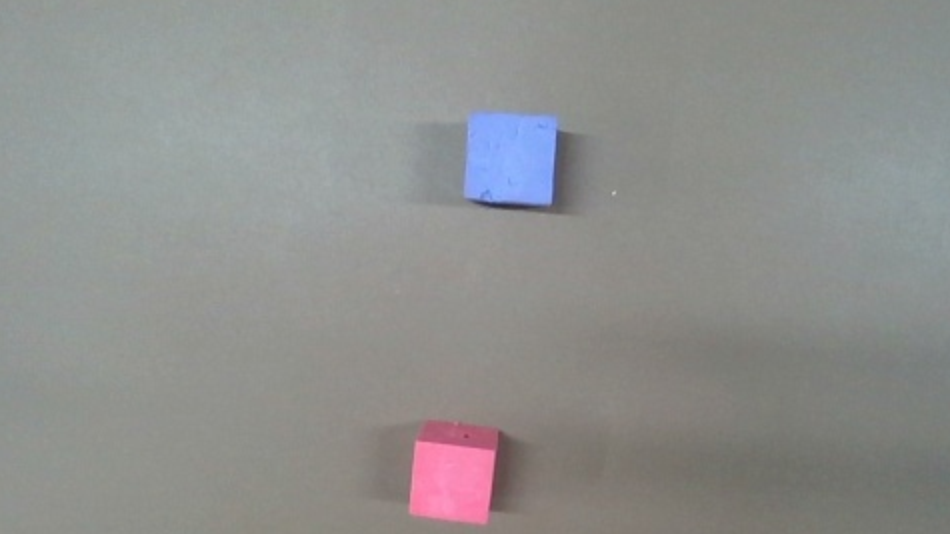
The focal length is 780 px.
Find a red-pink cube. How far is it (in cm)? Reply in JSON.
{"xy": [453, 475], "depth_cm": 57.9}
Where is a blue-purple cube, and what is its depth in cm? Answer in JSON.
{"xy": [509, 159], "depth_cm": 53.4}
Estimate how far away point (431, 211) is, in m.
0.600
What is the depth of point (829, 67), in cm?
57.2
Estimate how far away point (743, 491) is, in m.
0.633
